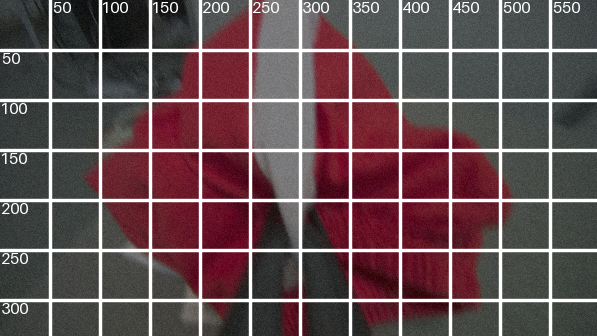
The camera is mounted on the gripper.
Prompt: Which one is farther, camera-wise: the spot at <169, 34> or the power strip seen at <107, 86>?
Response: the spot at <169, 34>

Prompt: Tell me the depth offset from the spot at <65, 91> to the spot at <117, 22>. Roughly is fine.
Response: 0.23 meters

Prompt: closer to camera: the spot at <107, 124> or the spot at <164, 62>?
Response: the spot at <107, 124>

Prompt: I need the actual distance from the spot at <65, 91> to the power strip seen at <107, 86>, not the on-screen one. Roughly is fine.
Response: 0.21 meters

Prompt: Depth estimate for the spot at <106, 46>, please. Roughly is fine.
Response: 1.18 meters

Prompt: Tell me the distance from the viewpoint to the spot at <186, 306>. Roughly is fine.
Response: 0.13 meters

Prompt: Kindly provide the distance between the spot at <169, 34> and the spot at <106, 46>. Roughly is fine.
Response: 0.34 meters

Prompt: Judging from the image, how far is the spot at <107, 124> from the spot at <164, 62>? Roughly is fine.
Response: 0.55 meters

